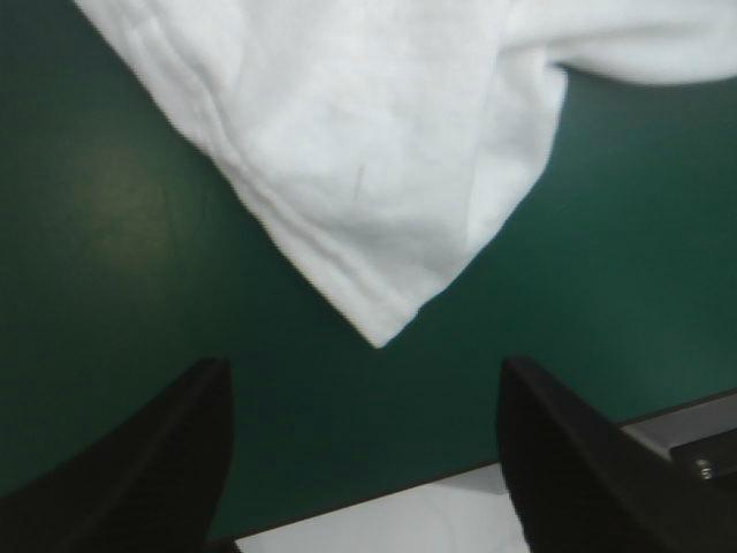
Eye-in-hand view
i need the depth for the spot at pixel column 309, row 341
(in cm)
Depth: 19.1 cm.
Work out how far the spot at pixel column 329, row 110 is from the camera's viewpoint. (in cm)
Maybe 16.6 cm.
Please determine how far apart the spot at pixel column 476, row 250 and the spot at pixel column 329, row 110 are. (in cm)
6.0 cm
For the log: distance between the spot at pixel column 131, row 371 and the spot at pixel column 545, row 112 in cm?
roughly 16.0 cm
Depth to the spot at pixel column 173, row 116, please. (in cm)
I'd estimate 16.8 cm.
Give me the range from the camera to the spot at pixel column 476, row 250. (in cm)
I'd estimate 17.2 cm.
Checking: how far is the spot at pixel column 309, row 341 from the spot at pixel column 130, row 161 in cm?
Approximately 8.0 cm.
